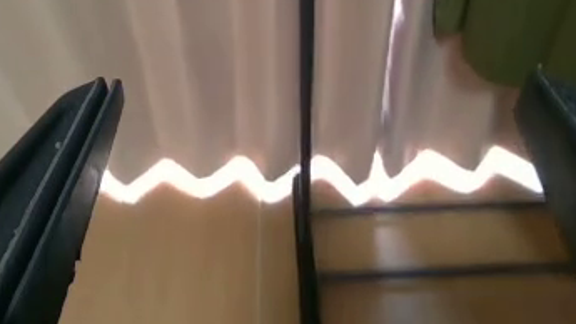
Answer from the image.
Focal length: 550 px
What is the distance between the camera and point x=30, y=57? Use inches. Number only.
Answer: 41.3
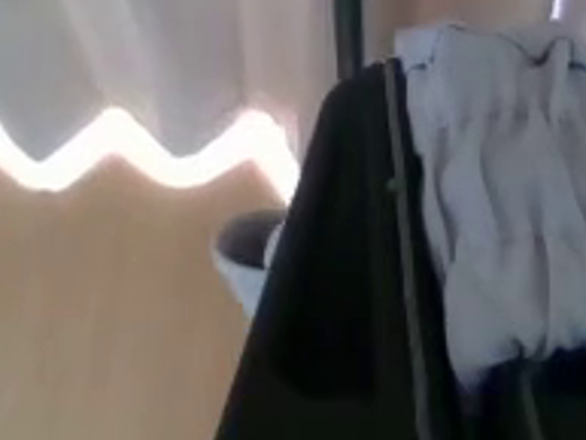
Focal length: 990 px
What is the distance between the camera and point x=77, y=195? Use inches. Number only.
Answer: 51.8
